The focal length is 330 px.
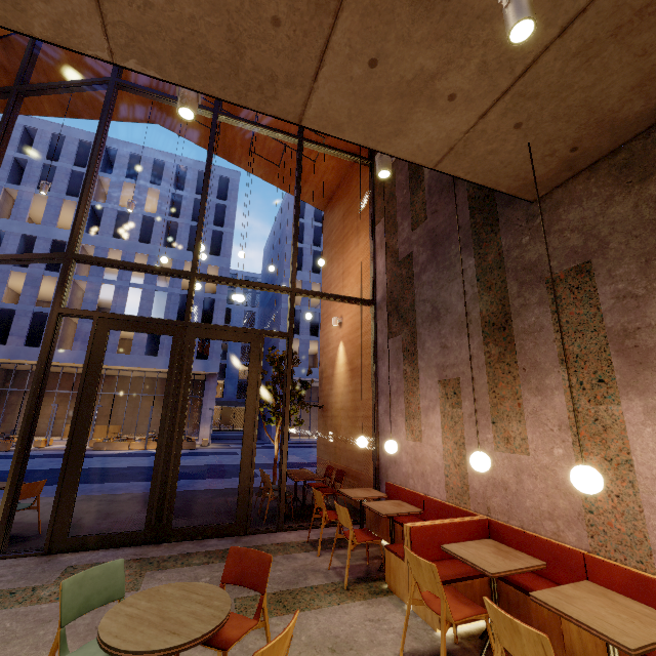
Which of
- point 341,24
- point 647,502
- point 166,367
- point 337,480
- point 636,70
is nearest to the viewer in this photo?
point 341,24

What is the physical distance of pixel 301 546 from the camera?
5.18 metres

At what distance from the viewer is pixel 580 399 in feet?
10.9

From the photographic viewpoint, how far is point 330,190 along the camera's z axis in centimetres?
1149

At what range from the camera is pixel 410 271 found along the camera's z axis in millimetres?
6492

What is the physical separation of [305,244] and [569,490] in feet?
111

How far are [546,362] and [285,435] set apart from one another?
4472mm

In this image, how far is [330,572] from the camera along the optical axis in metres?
4.34

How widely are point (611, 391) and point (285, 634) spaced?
132 inches

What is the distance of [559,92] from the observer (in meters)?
2.71

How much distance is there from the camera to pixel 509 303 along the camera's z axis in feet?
13.9

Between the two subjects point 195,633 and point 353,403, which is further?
point 353,403

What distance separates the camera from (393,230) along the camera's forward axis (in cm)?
734

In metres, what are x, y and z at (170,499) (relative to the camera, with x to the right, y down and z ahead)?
(-2.58, 2.82, 5.39)

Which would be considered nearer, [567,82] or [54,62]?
[567,82]

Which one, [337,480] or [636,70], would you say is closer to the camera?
[636,70]

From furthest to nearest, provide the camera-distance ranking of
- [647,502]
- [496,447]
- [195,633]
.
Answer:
[496,447] → [647,502] → [195,633]

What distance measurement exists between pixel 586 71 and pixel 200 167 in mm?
36574

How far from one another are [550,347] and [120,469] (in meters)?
16.7

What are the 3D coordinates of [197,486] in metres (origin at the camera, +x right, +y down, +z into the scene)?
(-4.50, 5.45, 11.30)

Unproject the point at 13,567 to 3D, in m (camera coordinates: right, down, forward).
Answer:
(-4.12, 3.14, 4.30)

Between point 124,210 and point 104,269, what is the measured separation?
588 cm

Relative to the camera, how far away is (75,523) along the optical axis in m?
6.05
